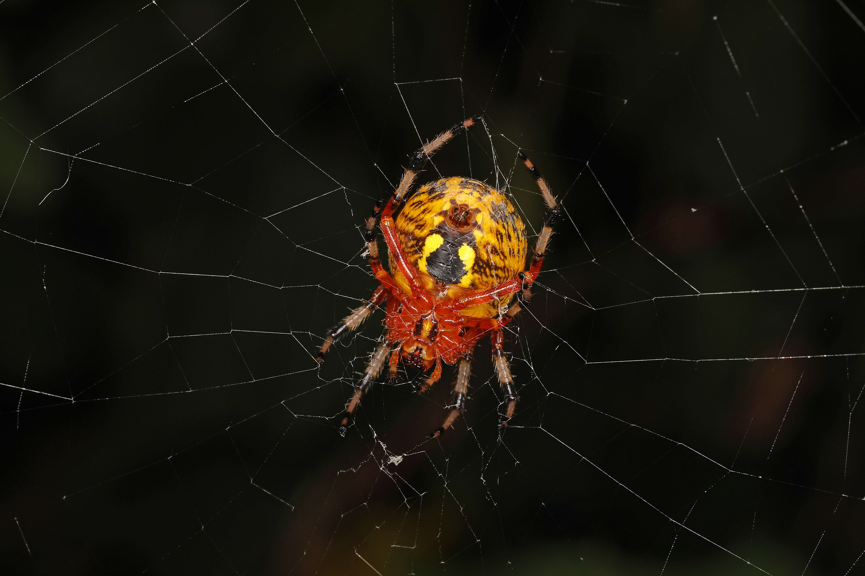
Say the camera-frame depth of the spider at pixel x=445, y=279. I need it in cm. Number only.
4.2
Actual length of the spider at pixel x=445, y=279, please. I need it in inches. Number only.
1.1
